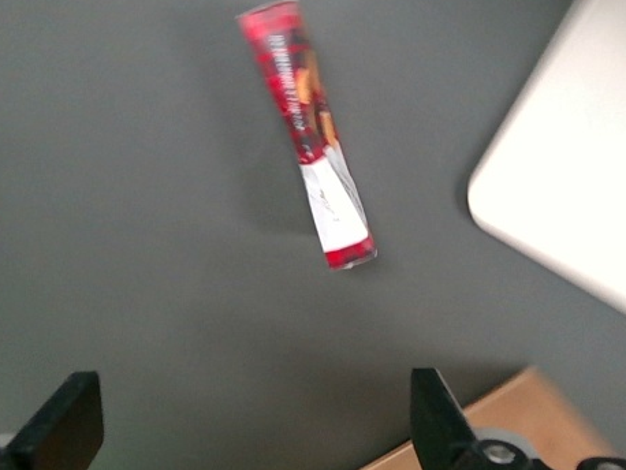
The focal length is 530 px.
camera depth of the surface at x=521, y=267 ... 54.3 cm
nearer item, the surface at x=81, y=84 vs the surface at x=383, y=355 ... the surface at x=81, y=84
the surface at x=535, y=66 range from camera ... 49.2 cm
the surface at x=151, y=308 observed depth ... 54.5 cm
